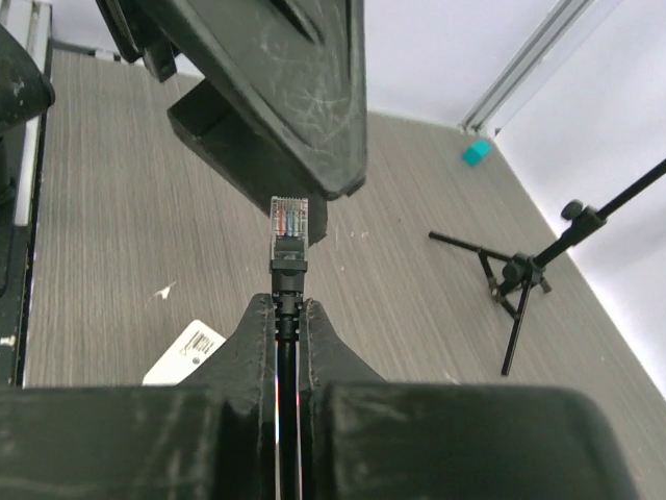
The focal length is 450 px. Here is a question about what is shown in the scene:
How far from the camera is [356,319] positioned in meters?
0.447

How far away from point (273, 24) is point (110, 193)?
1.182 ft

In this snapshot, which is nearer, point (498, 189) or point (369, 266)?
point (369, 266)

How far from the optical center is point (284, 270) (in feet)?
0.445

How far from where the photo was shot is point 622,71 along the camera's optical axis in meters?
0.686

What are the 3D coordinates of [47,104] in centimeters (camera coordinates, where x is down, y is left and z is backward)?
(-10.2, 20.0, -30.0)

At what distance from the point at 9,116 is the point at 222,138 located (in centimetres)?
19.9

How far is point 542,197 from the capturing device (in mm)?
773

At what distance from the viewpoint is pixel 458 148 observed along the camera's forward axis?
76.5 centimetres

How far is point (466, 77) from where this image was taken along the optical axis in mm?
812

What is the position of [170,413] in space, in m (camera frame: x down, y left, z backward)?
(0.012, 0.012, -0.032)

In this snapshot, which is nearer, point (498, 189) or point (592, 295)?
point (592, 295)

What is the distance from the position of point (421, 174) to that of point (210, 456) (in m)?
0.659

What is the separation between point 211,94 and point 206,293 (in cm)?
24.8

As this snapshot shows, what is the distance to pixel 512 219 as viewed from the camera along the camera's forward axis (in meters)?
0.699

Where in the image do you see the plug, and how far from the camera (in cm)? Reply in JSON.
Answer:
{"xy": [288, 221], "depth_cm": 14.2}

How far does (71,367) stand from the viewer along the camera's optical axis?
30.4 centimetres

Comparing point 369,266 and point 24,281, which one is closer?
point 24,281
